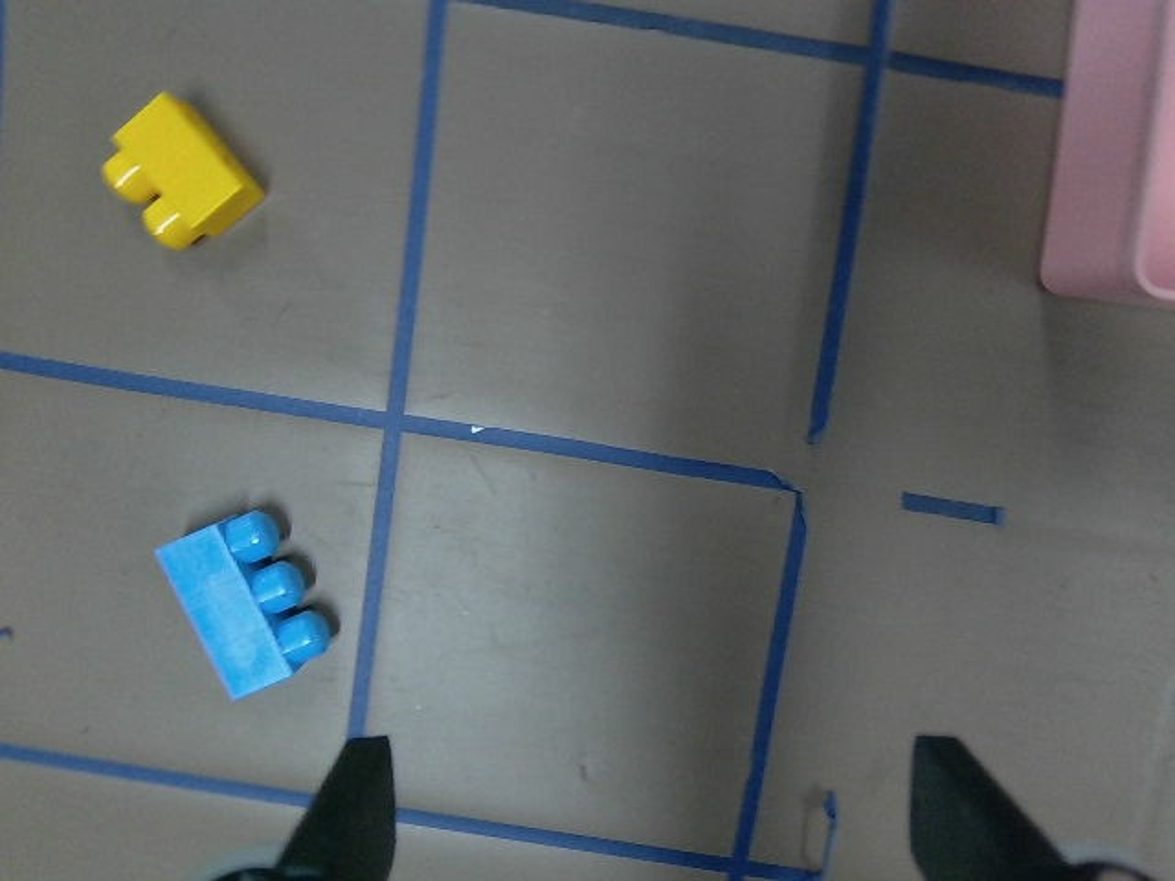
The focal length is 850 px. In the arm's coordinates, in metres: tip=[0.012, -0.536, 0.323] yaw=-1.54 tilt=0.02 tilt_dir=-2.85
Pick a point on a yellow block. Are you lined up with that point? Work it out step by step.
Yellow block: pixel (173, 160)
Spot straight below the gripper: (612, 474)
Offset right in the image ≈ -0.225 m
Offset up in the image ≈ 0.170 m
Image right, in the arm's axes = (cos(yaw), sin(yaw)) = (cos(-1.54), sin(-1.54)) = (0.031, -1.000)
Image up, in the arm's axes = (-sin(yaw), cos(yaw)) = (1.000, 0.031)
Move = offset right × image right + offset up × image up = -0.225 × (0.031, -1.000) + 0.170 × (1.000, 0.031) = (0.163, 0.230) m
Goal = tip + move = (0.012, -0.536) + (0.163, 0.230) = (0.175, -0.306) m
Distance to move = √(0.163² + 0.230²) = 0.282 m
Lined up (within 0.02 m)? 0.282 ≥ 0.02, so no
